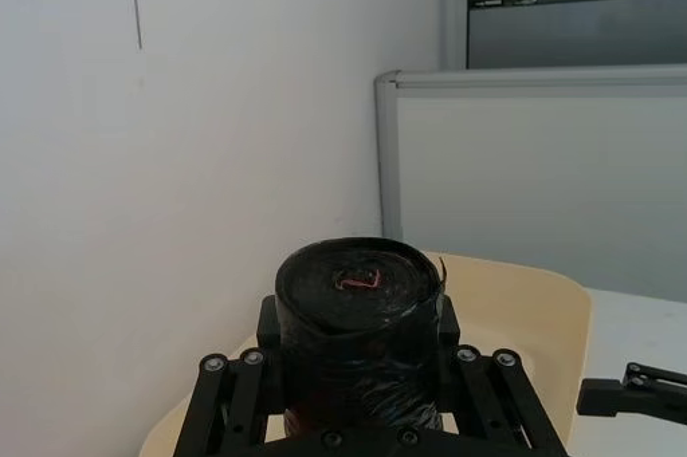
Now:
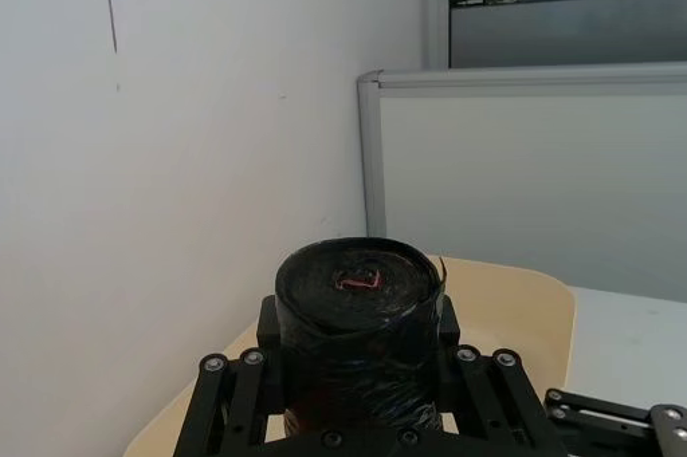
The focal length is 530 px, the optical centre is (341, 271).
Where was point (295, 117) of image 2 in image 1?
[313, 116]
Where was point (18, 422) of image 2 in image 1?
[40, 409]
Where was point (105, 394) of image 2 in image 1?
[123, 385]
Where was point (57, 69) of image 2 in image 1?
[83, 66]
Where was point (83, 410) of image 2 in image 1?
[103, 400]
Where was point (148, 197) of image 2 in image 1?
[168, 192]
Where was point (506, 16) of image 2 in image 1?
[524, 17]
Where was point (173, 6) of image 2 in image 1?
[195, 5]
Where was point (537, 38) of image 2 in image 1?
[555, 39]
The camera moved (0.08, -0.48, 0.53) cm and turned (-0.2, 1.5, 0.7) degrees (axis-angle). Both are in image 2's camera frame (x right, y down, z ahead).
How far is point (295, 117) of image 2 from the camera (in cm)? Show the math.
In image 1: (313, 116)
Lens distortion: small
Without the rotation = (313, 116) rotated by (0.2, -1.5, -0.7) degrees = (297, 114)
Parallax in y = 114 - 117 = -3 px, too small to triangulate
Depth by eye ~ 60.3 cm
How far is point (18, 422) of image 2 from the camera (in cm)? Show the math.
In image 1: (40, 409)
Lens distortion: small
Without the rotation = (40, 409) rotated by (0.2, -1.5, -0.7) degrees = (23, 413)
Parallax in y = 413 - 422 = -9 px, too small to triangulate
Depth by eye ~ 35.4 cm
